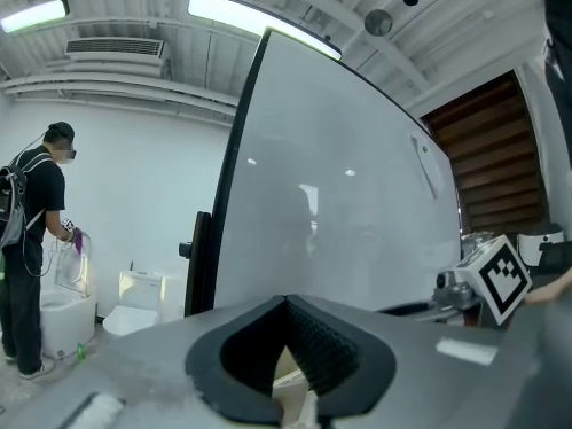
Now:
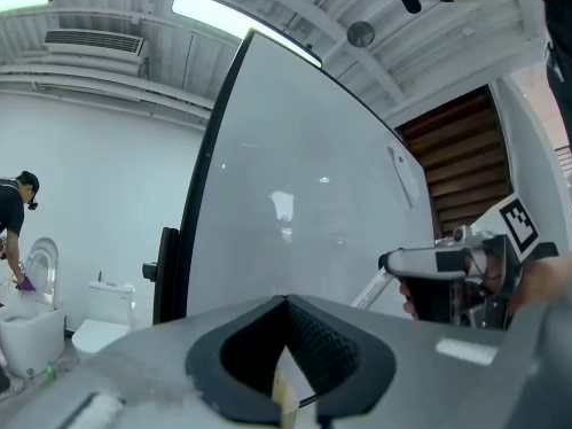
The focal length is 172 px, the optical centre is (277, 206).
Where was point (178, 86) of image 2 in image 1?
[199, 86]
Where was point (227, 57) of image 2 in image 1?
[247, 54]
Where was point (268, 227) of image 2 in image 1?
[297, 219]
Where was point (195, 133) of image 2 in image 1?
[220, 130]
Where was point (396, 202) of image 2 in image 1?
[422, 195]
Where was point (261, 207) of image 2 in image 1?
[290, 199]
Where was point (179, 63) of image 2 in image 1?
[200, 63]
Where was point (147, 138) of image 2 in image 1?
[173, 137]
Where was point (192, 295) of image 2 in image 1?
[222, 281]
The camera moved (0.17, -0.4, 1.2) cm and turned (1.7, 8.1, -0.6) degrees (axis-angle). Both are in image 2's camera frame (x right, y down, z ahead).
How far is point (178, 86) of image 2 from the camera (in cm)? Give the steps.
Match in image 1: (199, 86)
Lens distortion: too large to triangulate
Depth ≈ 165.8 cm
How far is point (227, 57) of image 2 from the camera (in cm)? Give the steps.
Match in image 1: (247, 54)
Lens distortion: too large to triangulate
Depth ≈ 137.1 cm
